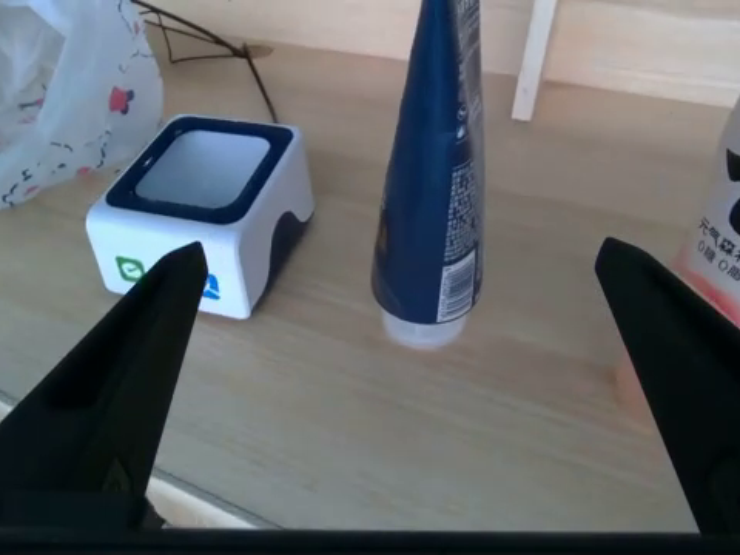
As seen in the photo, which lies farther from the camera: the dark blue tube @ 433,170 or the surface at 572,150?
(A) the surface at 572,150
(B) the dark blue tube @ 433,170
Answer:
A
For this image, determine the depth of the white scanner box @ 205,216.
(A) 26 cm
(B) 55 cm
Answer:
A
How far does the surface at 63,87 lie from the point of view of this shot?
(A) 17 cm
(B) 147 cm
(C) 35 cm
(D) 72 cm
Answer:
C
